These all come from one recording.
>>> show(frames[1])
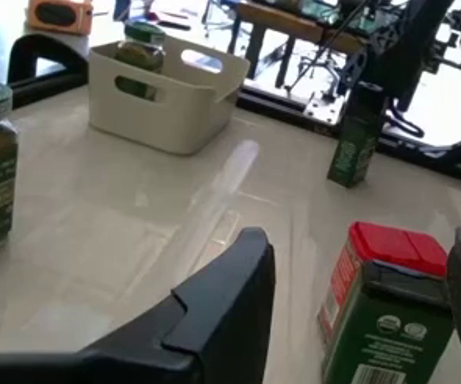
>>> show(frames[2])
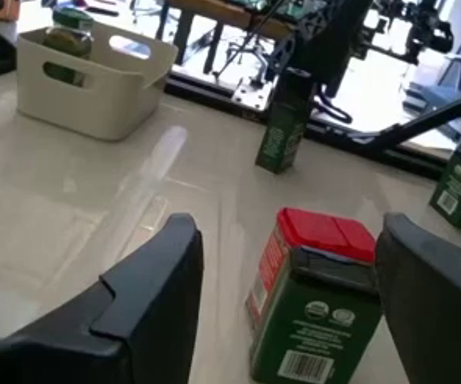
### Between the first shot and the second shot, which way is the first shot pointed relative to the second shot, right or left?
left

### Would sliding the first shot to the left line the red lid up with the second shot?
yes

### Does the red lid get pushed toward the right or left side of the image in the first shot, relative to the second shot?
right

